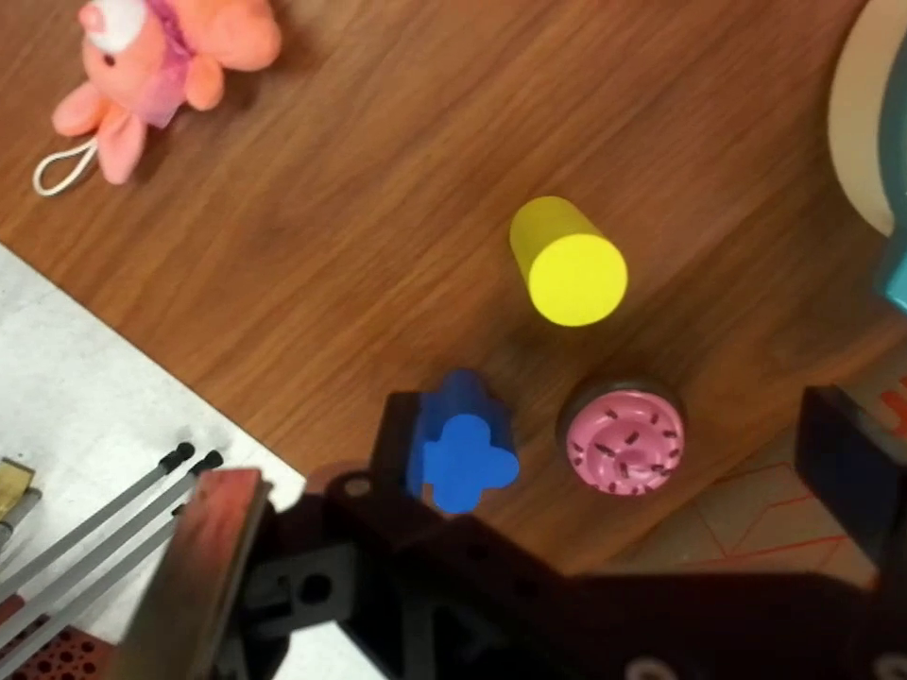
width (the pink cupcake located at (x=625, y=441)): 0.046 m
depth at the blue block located at (x=470, y=463): 0.256 m
